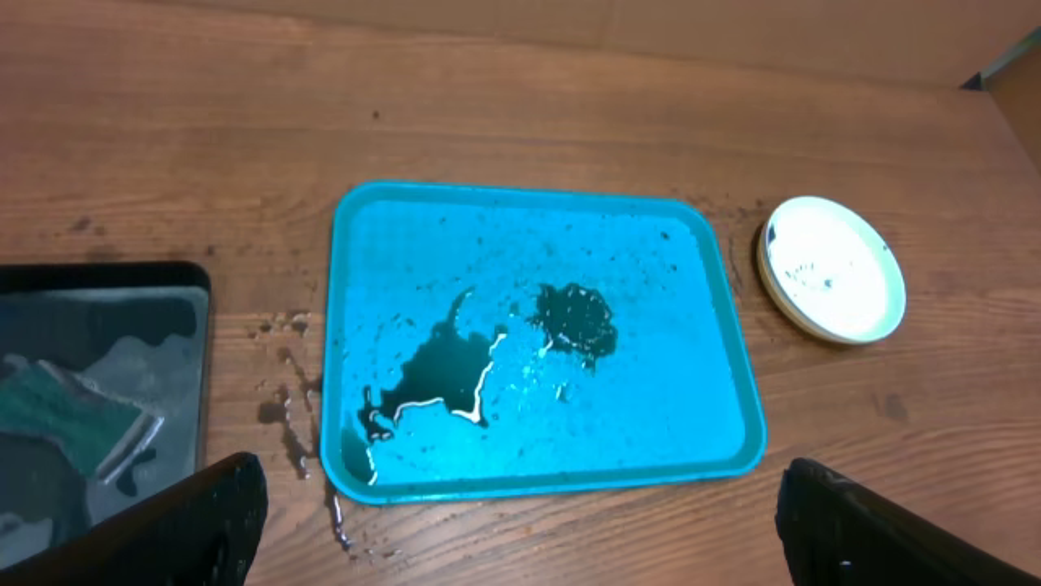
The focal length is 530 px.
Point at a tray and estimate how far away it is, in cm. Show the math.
Location: (540, 368)
Edges: (326, 343), (742, 343)
Size in pixels = 742 - 326 = 416 px
Real size ~ 41.1 cm
Distance from the camera = focal length * real size / size in pixels = 530 * 41.1 / 416 = 52.4 cm
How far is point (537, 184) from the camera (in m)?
0.593
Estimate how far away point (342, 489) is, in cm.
40.4
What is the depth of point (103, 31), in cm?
54.2
